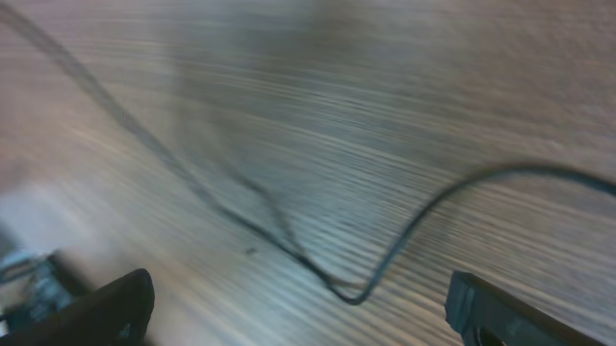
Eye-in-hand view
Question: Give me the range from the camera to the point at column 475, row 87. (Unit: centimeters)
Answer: 11.3 cm

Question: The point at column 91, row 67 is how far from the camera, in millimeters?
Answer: 256 mm

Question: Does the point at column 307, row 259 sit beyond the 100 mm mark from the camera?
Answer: Yes

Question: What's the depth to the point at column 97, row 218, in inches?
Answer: 12.5 in

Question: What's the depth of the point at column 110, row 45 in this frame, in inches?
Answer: 9.2 in

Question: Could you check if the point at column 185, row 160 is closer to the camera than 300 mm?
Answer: Yes

